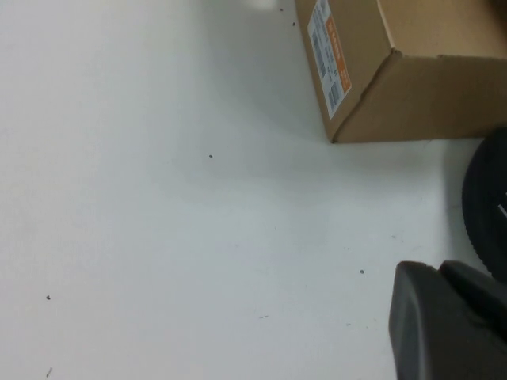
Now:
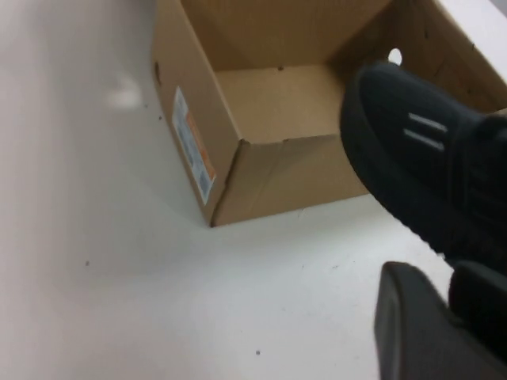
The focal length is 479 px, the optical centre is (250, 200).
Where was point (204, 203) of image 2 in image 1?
[330, 117]
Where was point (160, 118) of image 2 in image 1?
[294, 24]
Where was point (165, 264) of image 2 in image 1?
[283, 171]
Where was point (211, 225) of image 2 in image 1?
[333, 141]
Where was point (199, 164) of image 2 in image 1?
[332, 74]
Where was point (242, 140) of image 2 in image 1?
[394, 49]
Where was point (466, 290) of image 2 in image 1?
on the gripper
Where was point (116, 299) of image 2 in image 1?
[233, 196]
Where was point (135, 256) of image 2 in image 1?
[255, 159]
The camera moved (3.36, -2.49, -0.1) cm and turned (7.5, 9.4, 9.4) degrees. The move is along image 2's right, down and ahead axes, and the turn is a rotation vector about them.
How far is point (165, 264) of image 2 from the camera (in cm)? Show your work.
Same point in image 1: (283, 171)
Lens distortion: small
Corrected for the turn = (283, 171) rotated by (-7.5, -9.4, -9.4) degrees = (204, 235)
Shift in x = 204 - 165 = 39 px
Pixels from centre = 204 - 250 = -46 px
Depth = (focal length · move right - pixels from centre · move ahead) / shift = (479 · 3.36 - (-46) · (-0.1)) / 39 = (1609.44 - 4.6) / 39 = 1604.84 / 39 = 41.1 cm
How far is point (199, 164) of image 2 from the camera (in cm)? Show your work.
Same point in image 1: (332, 74)
Lens distortion: small
Corrected for the turn = (332, 74) rotated by (-7.5, -9.4, -9.4) degrees = (236, 135)
Shift in x = 236 - 199 = 37 px
Pixels from centre = 236 - 250 = -14 px
Depth = (focal length · move right - pixels from centre · move ahead) / shift = (479 · 3.36 - (-14) · (-0.1)) / 37 = (1609.44 - 1.4) / 37 = 1608.04 / 37 = 43.5 cm
